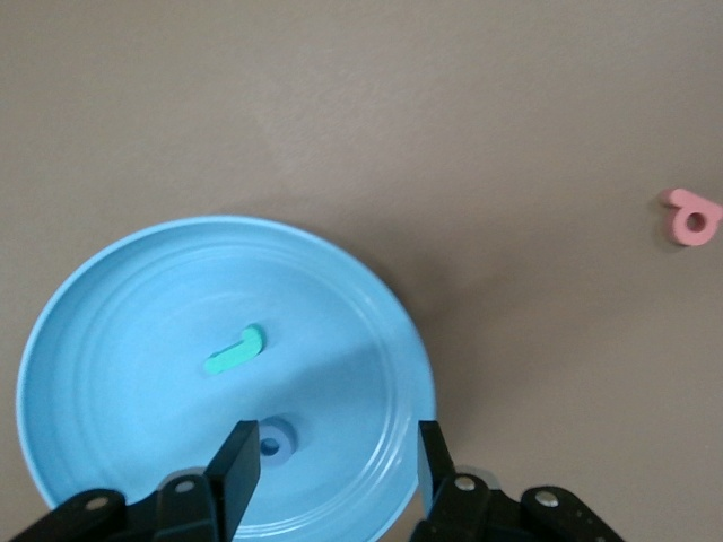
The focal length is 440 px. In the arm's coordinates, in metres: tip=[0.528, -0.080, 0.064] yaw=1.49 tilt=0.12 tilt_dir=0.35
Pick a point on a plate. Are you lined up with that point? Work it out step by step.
Plate: pixel (136, 305)
Where the gripper would land: (338, 370)
Error right in the picture ≈ -0.098 m
Error up in the picture ≈ 0.038 m
Picture right, in the arm's axes = (cos(yaw), sin(yaw)) = (cos(1.49), sin(1.49)) = (0.081, 0.997)
Picture up, in the arm's axes = (-sin(yaw), cos(yaw)) = (-0.997, 0.081)
Move = error right × picture right + error up × picture up = -0.098 × (0.081, 0.997) + 0.038 × (-0.997, 0.081) = (-0.046, -0.095) m
Goal = tip + move = (0.528, -0.080) + (-0.046, -0.095) = (0.482, -0.175) m
Length of the move = √((-0.046)² + (-0.095)²) = 0.106 m
Lined up (within 0.02 m)? 0.106 ≥ 0.02, so no
